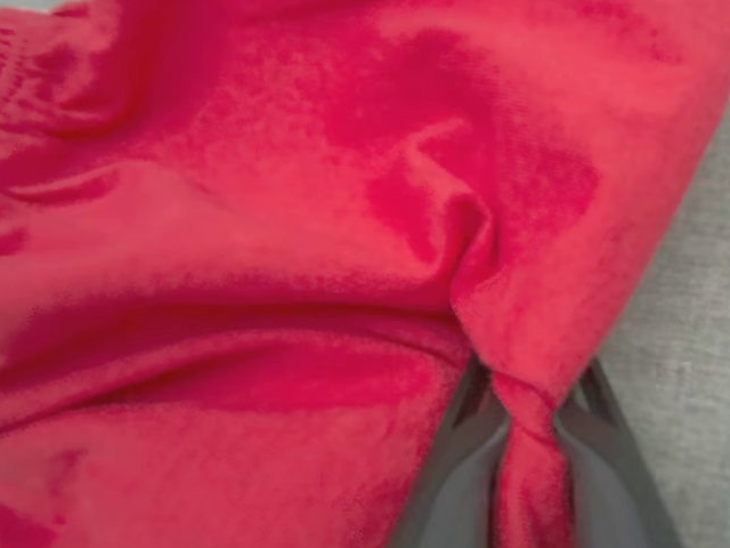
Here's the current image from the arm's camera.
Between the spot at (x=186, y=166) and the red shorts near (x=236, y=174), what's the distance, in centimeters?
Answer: 1.4 centimeters
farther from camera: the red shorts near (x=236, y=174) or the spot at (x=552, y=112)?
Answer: The red shorts near (x=236, y=174)
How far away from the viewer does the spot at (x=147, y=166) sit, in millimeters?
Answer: 141 millimeters
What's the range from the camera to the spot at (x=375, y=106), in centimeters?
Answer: 12.4 centimeters
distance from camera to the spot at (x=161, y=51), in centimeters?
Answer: 14.5 centimeters
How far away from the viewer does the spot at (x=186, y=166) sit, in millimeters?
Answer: 143 millimeters
